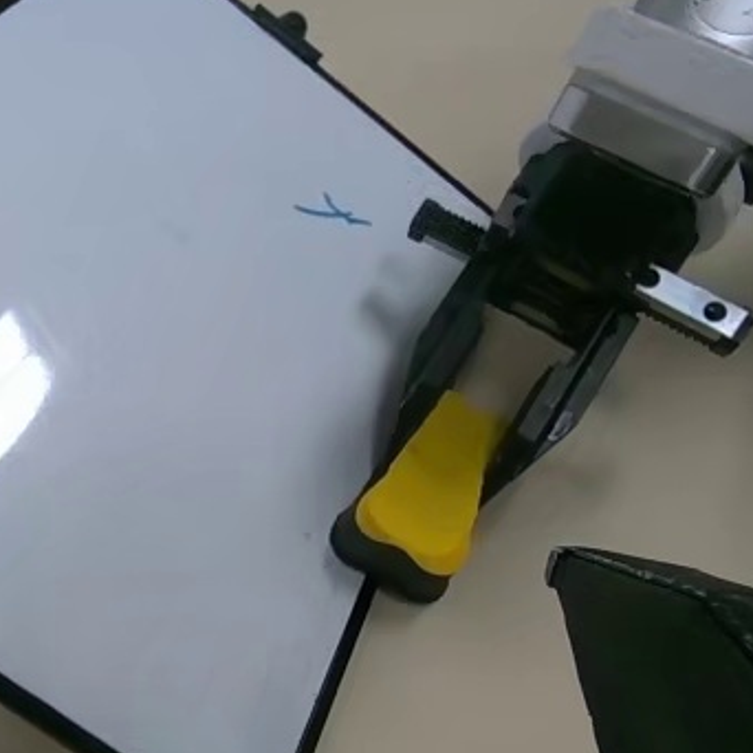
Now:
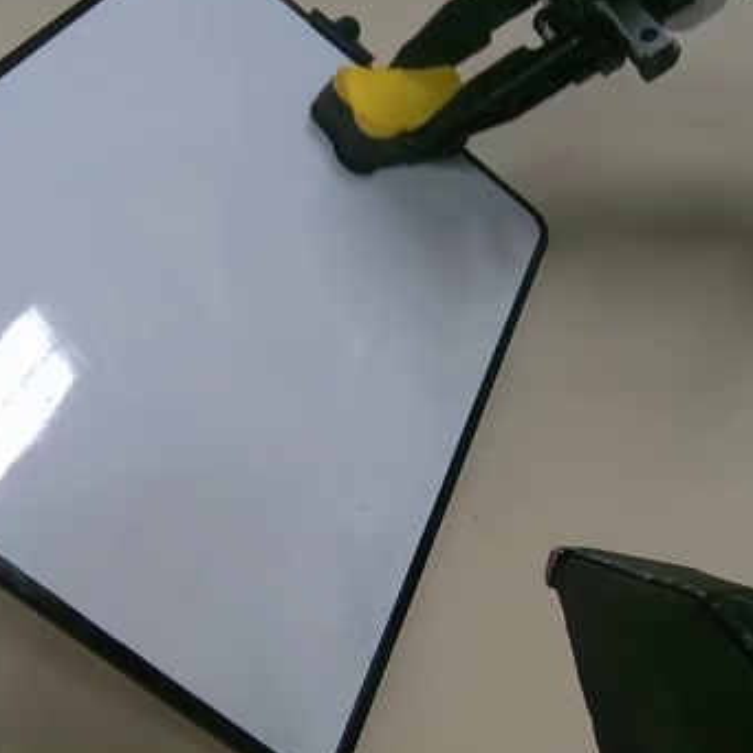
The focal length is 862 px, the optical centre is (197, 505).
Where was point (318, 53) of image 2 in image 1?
[264, 52]
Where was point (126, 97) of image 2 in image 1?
[52, 101]
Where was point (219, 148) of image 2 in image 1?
[153, 154]
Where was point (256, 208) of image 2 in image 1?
[193, 217]
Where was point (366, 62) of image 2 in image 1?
[314, 60]
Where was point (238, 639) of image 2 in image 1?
[166, 687]
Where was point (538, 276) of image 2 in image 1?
hidden
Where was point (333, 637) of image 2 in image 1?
[272, 681]
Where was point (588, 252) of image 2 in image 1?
hidden
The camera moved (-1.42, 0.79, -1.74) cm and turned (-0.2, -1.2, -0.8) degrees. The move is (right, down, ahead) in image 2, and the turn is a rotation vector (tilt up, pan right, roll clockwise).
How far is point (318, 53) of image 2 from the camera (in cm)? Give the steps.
Same point in image 1: (264, 52)
Lens distortion: too large to triangulate
Depth by eye ≈ 34.5 cm
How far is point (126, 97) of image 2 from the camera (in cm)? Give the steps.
Same point in image 1: (52, 101)
Lens distortion: small
Corrected for the turn = (52, 101) rotated by (0.2, 1.2, 0.8) degrees = (76, 97)
Shift in x = 76 − 126 = -50 px
Pixels from centre = 76 − 197 = -121 px
Depth = (focal length × move right − pixels from centre × move ahead) / shift = (862 × (-1.42) − (-121) × (-1.74)) / (-50) = (-1224.04 − 210.54) / (-50) = -1434.58 / (-50) = 28.7 cm
